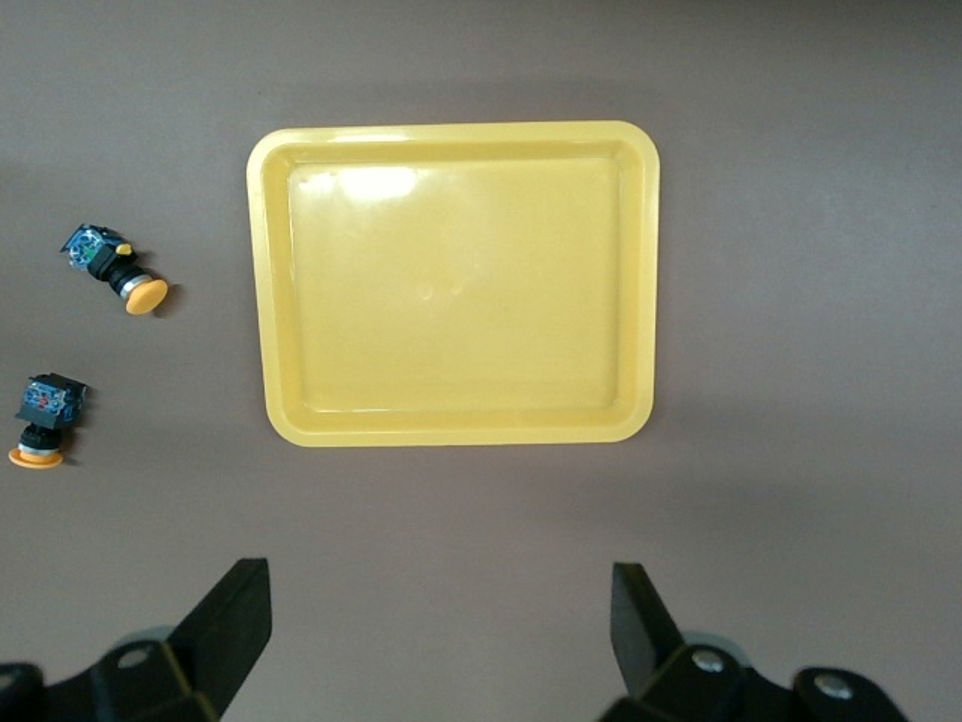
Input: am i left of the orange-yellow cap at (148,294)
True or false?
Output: false
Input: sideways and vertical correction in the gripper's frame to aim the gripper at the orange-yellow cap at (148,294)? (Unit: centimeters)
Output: left 27.2 centimeters; up 8.0 centimeters
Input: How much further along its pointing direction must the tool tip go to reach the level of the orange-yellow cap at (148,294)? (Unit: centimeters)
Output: 34.0 centimeters
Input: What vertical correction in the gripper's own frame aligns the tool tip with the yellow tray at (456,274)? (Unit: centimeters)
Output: up 9.6 centimeters
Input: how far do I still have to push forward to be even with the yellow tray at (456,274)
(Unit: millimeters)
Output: 358 millimeters
